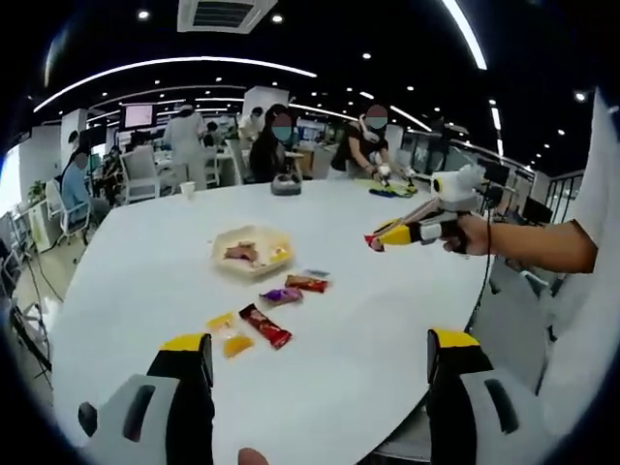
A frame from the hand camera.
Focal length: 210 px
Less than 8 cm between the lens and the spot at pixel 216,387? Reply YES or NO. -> NO.
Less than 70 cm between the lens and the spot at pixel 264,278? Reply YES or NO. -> YES.
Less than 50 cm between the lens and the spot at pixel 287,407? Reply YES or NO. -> YES.
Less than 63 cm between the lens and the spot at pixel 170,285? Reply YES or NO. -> YES.
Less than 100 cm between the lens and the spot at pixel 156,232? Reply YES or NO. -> YES.
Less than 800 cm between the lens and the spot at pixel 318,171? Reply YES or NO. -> YES.
